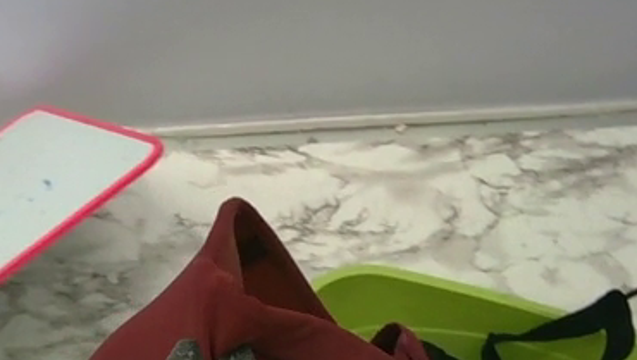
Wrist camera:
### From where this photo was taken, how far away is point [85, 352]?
58.5 cm

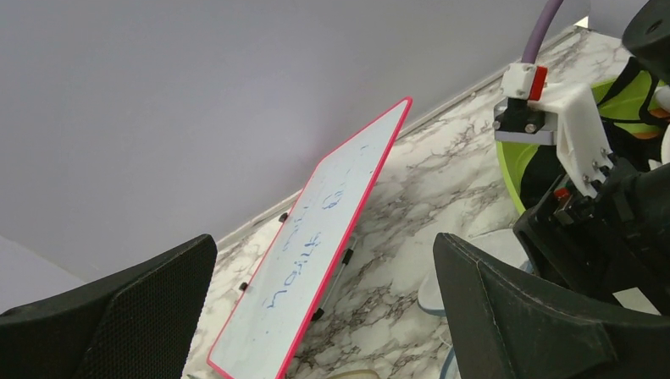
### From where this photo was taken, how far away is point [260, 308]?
49.2 cm

